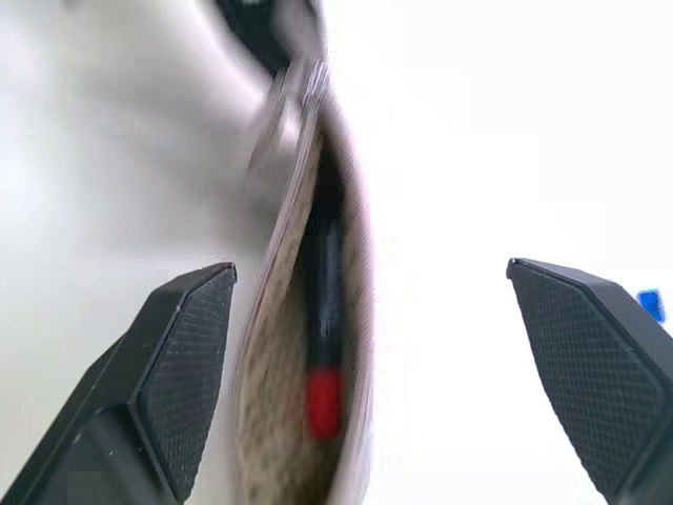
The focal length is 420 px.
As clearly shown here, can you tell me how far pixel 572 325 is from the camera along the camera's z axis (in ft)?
0.250

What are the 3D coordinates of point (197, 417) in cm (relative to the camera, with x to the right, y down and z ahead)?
(-2.4, 3.0, 7.5)

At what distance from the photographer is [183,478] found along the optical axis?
0.228ft

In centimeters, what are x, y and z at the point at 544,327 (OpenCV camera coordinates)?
(4.5, 1.6, 8.7)

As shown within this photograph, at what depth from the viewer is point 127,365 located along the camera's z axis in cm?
6.2

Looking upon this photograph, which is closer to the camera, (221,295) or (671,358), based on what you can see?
(671,358)

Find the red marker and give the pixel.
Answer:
(324, 348)

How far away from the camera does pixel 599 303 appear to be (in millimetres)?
70

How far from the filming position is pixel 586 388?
0.237 feet

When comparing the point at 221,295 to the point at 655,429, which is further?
the point at 221,295

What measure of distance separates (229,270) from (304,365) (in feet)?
0.295

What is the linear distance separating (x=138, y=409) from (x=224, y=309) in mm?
37

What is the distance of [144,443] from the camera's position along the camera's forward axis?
0.197 ft

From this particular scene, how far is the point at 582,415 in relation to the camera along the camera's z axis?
74mm

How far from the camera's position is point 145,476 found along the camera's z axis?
0.063 meters

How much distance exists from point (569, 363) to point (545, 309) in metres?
0.013

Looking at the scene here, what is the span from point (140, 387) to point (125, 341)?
0.011 m
